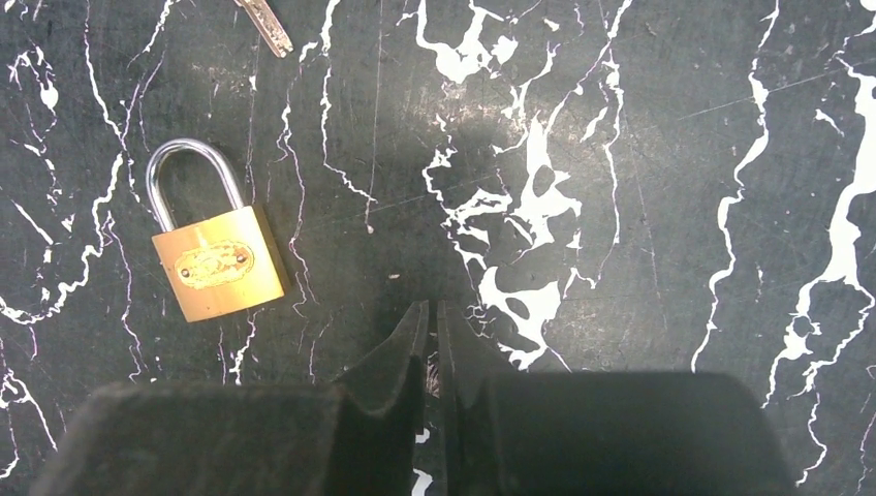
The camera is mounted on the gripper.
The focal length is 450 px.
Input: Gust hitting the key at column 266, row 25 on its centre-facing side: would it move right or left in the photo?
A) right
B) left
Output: B) left
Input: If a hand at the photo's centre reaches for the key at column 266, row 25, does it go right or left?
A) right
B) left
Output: B) left
